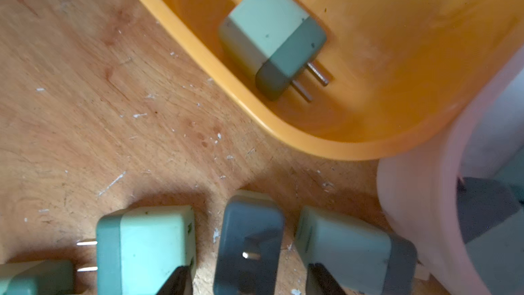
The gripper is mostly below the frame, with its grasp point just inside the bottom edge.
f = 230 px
Lining the jaws up with the yellow tray at (428,21) requires a translation of 0.11 m right and 0.09 m up.
Moving straight along its axis, the tool tip reaches the level of the yellow tray at (428,21) after 0.10 m.
